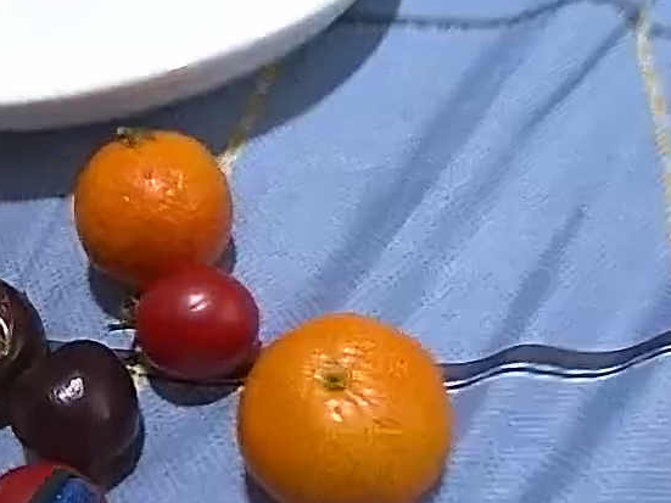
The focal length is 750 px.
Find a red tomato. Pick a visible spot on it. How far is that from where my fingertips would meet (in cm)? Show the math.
Where the fingertips would meet: at (413, 469), depth: about 12.9 cm
Red tomato: at (195, 314), depth: about 17.7 cm
Forward = object depth - fingertip depth = 17.7 - 12.9 = 4.8 cm
Right of the fingertips: about -5.2 cm
Down from the fingertips: about -2.4 cm
Straight-line distance = sqrt(forward^2 + right^2 + down^2) = sqrt(4.8^2 + (-5.2)^2 + (-2.4)^2) = 7.5 cm
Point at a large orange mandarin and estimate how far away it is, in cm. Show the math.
Pixel: (344, 408)
Edge pixels: (238, 418), (452, 418)
Size in pixels = 452 - 238 = 214 px
Physical size: about 4.5 cm
Distance from the camera = focal length * physical size / size in pixels = 750 * 4.5 / 214 = 15.8 cm
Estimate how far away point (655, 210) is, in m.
0.230
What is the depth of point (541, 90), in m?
0.257
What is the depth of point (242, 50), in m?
0.221
